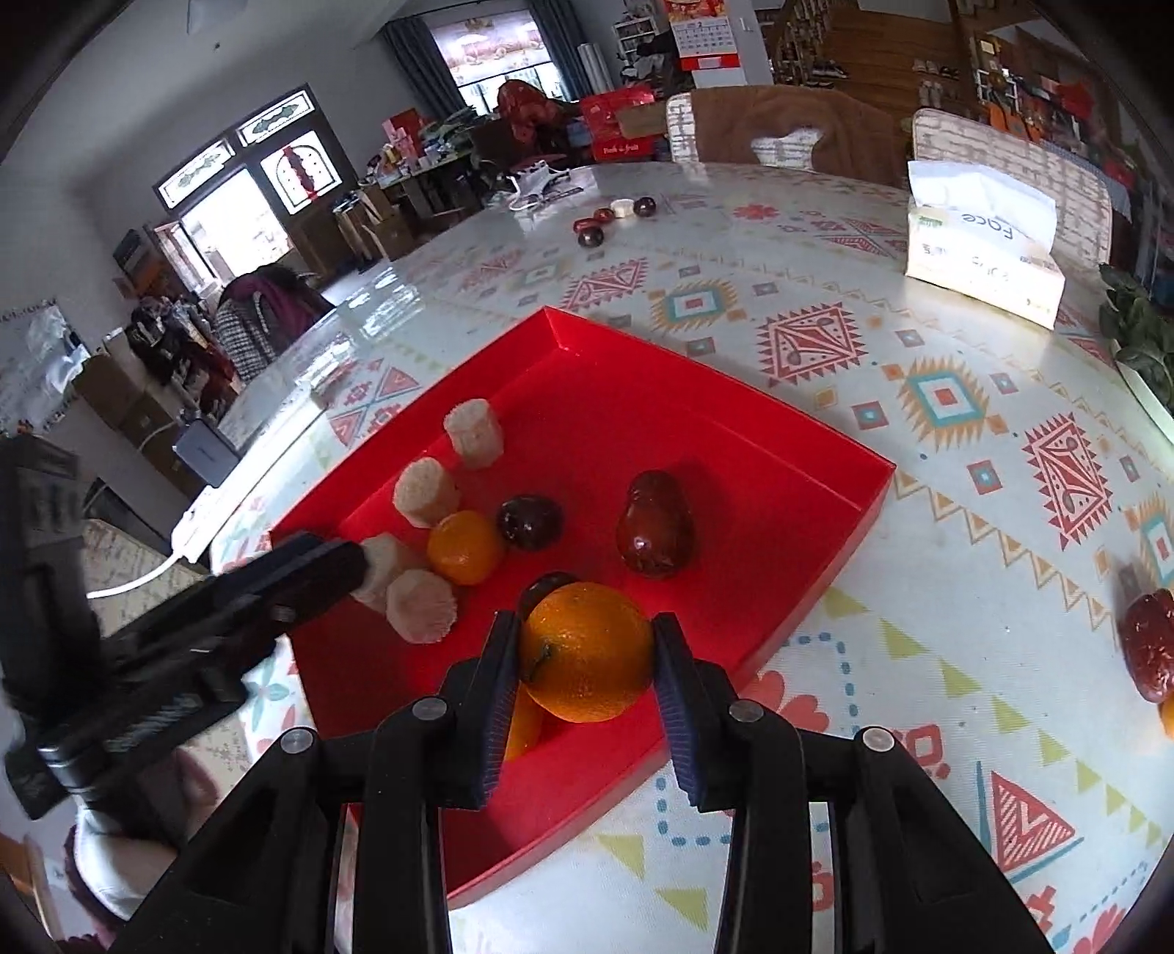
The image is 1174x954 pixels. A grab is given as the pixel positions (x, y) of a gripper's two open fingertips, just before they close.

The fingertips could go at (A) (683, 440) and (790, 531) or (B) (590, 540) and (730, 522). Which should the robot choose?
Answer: B

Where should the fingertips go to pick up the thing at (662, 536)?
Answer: [[602, 543], [720, 531]]

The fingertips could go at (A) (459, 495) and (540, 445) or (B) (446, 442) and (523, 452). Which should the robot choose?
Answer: B

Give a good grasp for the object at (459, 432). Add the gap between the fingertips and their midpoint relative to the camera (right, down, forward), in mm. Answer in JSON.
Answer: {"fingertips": [[446, 470], [520, 420]], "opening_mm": 50, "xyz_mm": [-55, -35, 250]}

